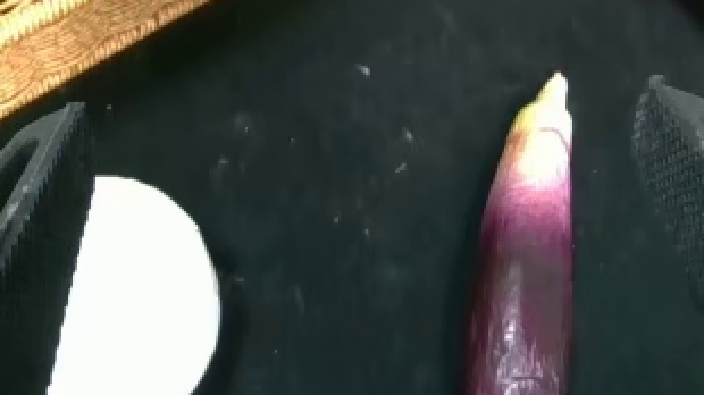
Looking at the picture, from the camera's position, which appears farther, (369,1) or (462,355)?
(369,1)

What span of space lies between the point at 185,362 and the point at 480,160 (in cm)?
15.9

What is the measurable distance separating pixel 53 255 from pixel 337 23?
26.2cm

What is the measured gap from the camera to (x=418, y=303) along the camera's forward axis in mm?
325

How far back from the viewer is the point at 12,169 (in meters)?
0.096

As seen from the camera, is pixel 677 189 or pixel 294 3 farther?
pixel 294 3

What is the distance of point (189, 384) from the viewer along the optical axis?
0.290 meters

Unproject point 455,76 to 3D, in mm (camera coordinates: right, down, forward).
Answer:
(48, -58, 350)

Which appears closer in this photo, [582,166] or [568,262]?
[568,262]

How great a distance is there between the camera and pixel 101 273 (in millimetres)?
276

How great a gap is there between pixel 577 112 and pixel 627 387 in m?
0.127

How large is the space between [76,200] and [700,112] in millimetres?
94

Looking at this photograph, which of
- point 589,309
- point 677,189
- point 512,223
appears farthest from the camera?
point 589,309

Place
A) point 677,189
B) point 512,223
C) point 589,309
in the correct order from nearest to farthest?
point 677,189
point 512,223
point 589,309

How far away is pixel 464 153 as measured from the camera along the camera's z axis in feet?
1.125

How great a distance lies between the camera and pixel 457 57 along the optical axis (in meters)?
0.352

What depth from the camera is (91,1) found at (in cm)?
26.0

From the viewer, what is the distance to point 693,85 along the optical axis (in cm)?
37.7

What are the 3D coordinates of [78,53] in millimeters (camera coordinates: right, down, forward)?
(-114, -60, 295)

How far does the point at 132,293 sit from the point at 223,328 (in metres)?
0.044

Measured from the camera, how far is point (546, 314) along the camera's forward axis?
296 millimetres

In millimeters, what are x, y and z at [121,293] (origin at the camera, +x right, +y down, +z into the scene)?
(-88, 37, 278)

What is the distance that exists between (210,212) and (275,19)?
3.79 inches
